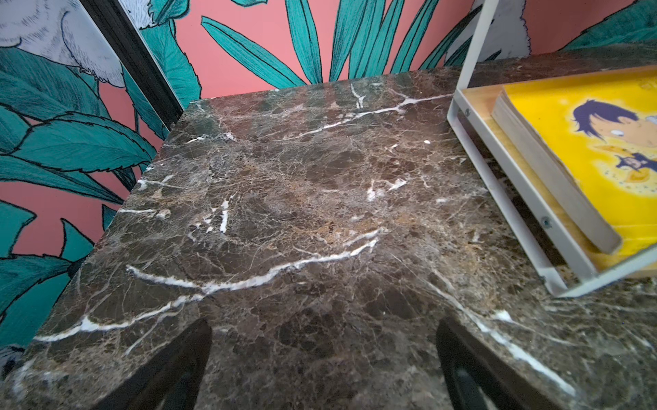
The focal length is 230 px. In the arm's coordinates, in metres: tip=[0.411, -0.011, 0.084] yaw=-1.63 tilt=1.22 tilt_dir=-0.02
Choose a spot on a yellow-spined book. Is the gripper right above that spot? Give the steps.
Yellow-spined book: at (578, 123)
Going straight down, the gripper lands at: (337, 363)
Gap right in the image ≈ 0.193 m
Gap up in the image ≈ 0.127 m
Image right, in the arm's axes = (cos(yaw), sin(yaw)) = (cos(-1.63), sin(-1.63)) = (-0.059, -0.998)
Image up, in the arm's axes = (-sin(yaw), cos(yaw)) = (0.998, -0.059)
Move = gap right · image right + gap up · image up = 0.193 · (-0.059, -0.998) + 0.127 · (0.998, -0.059) = (0.115, -0.200) m
Target = tip + move = (0.411, -0.011) + (0.115, -0.200) = (0.526, -0.211) m
Length of the move = √(0.115² + (-0.200)²) = 0.231 m
Lined up (within 0.02 m)? 0.231 ≥ 0.02, so no
